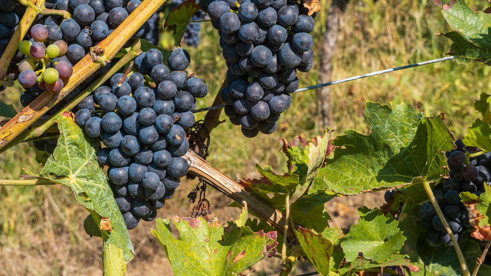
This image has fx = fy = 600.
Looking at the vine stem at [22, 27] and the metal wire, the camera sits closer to the vine stem.
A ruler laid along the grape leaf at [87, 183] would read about 12 cm.
